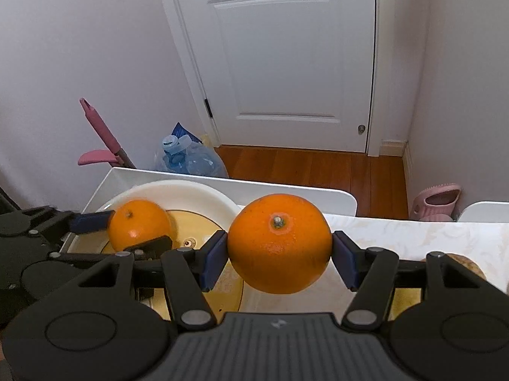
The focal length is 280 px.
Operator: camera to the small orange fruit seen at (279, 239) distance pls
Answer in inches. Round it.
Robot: Close to 5 in.
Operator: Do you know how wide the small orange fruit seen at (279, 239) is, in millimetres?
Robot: It measures about 49 mm.
